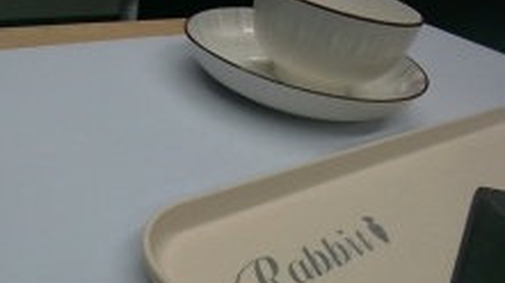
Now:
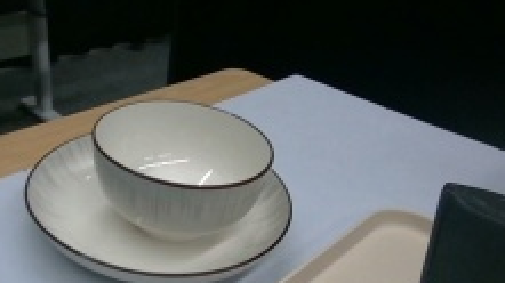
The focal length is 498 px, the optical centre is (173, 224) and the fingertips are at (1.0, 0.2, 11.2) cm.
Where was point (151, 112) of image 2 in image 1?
out of view
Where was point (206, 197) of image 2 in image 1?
[366, 31]
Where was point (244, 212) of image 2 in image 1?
[389, 64]
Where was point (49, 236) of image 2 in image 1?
[208, 53]
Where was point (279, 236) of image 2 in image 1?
[418, 93]
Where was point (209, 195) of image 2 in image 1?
[368, 28]
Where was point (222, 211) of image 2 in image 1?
[376, 50]
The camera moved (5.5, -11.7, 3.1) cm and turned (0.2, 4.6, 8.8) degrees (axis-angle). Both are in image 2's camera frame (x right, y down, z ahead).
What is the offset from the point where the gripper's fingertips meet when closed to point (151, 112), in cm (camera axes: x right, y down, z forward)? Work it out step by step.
Match in image 1: out of view, so can't triangulate
Depth by eye ≈ 35.8 cm
Right of the camera = (x − centre x) × depth ÷ focal length = (151 − 173) × 35.8 ÷ 498 = -1.6 cm
Down from the camera = (y − centre y) × depth ÷ focal length = (112 − 224) × 35.8 ÷ 498 = -8.1 cm
Offset = (right, down, depth) − fingertips = (-1.6, -8.1, 35.8) − (1.0, 0.2, 11.2) = (-2.6, -8.3, 24.6) cm
Between the fingers? no
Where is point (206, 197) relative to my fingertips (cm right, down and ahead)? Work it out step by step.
Match in image 1: (366, 31)
Lens distortion: small
With the camera's turn undone = (366, 31) rotated by (-0.2, -4.6, -8.8) degrees = (291, 14)
Shift in y = 14 − 197 = -183 px
Pixels from centre = 14 − 224 = -210 px
Depth = (focal length × move down − pixels from centre × move ahead) ÷ shift = (498 × (-11.7) − (-210) × 3.1) ÷ (-183) = (-5826.6 − (-651)) ÷ (-183) = -5175.6 ÷ (-183) = 28.3 cm
Right of the camera = (x − centre x) × depth ÷ focal length = (206 − 173) × 28.3 ÷ 498 = 1.9 cm
Down from the camera = (y − centre y) × depth ÷ focal length = (197 − 224) × 28.3 ÷ 498 = -1.5 cm
Offset = (right, down, depth) − fingertips = (1.9, -1.5, 28.3) − (1.0, 0.2, 11.2) = (0.9, -1.7, 17.1) cm
Between the fingers? no
